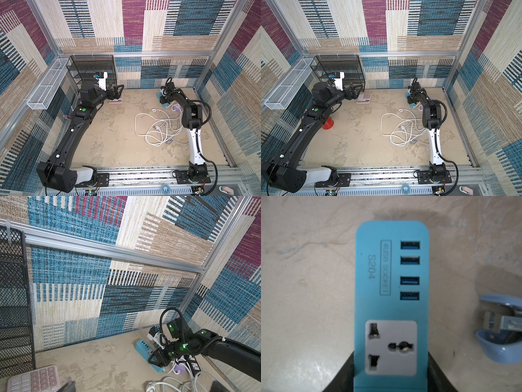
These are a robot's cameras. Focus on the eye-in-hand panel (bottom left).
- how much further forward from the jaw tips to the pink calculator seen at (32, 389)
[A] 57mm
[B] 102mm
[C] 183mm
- C
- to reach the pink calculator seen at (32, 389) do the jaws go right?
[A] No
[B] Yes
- A
